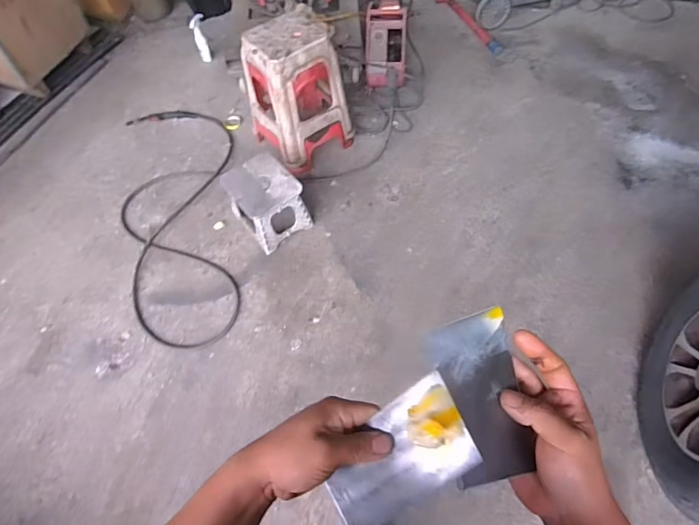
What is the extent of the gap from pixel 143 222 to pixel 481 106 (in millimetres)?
1752

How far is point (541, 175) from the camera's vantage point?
6.273 ft

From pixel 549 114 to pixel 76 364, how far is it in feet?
7.928

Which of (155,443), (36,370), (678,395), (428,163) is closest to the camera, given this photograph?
(678,395)

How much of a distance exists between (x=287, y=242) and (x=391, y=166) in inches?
24.72

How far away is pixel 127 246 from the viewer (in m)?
1.808

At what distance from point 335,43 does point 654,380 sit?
2043 millimetres

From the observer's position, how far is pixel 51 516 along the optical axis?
1261 millimetres

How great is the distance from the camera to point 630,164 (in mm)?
1978

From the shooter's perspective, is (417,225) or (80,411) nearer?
(80,411)

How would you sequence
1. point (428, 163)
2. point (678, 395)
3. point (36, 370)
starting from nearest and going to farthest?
1. point (678, 395)
2. point (36, 370)
3. point (428, 163)

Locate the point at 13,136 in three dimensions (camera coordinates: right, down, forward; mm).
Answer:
(-1719, -643, 2193)

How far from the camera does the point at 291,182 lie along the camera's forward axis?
1628 mm

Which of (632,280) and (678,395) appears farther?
(632,280)

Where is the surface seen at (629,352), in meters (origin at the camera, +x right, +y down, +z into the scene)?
(0.979, 0.315, 1.436)

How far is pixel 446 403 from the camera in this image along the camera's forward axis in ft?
1.084

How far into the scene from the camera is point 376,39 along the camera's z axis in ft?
6.914

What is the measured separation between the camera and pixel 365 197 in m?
1.897

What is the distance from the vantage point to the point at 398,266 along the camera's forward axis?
168.9 cm

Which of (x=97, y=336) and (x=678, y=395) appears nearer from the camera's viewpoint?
(x=678, y=395)

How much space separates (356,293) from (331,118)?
32.85 inches

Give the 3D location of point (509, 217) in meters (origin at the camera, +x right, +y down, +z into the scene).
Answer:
(0.680, -0.192, 1.766)

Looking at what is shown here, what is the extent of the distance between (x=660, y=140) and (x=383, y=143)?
1371 millimetres
